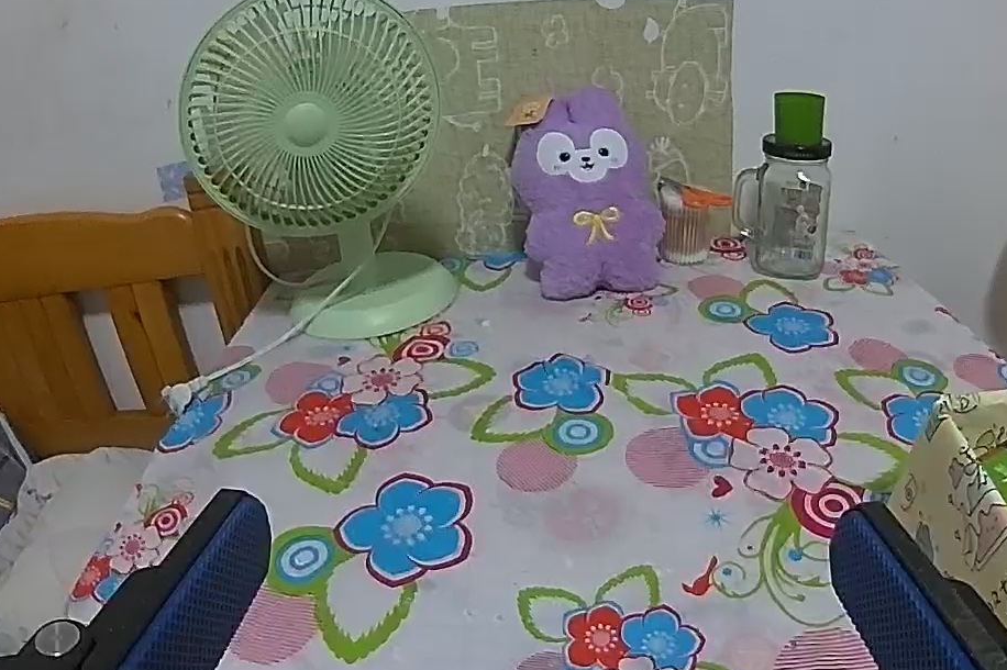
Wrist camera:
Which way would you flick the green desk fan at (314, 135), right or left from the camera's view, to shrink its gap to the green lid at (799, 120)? Right.
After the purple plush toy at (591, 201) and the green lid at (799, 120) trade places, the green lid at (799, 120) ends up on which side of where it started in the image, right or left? Left.
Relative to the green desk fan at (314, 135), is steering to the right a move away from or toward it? Away from.
